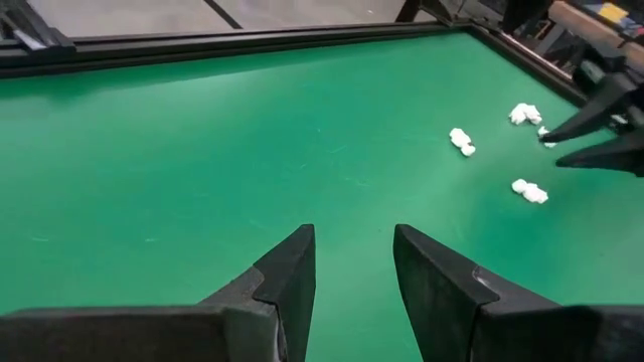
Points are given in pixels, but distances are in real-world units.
The distance from the spot at (418, 195) to the spot at (253, 115) is 15.8 centimetres.
The spot at (417, 148) has a depth from the camera of 32.6 centimetres.
Along the camera's viewing axis, the spot at (253, 115) is 28.2 centimetres out.
Looking through the camera, the spot at (418, 195) is about 28.1 centimetres away.
The spot at (225, 128) and the spot at (417, 148) are 18.4 centimetres apart.
The estimated depth of the spot at (280, 247) from the camera is 8.7 centimetres.
The spot at (42, 80) appears at a camera distance of 23.4 centimetres.
The spot at (225, 128) has a depth from the camera of 26.1 centimetres.
